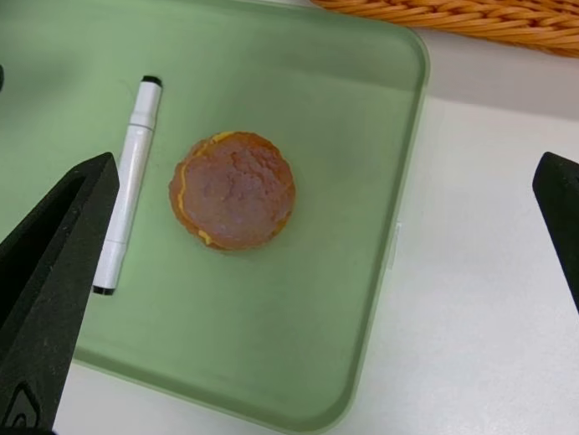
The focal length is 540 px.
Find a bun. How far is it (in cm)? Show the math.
Position in the image: (233, 189)
Endpoints: (196, 236), (274, 145)
Apparent size = √((274 - 196)² + (236 - 145)²) = 120 px
Real size ≈ 7.3 cm
Distance from the camera = focal length · real size / apparent size = 540 · 7.3 / 120 = 32.9 cm
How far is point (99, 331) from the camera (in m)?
0.37
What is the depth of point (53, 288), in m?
0.09
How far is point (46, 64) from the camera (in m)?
0.42
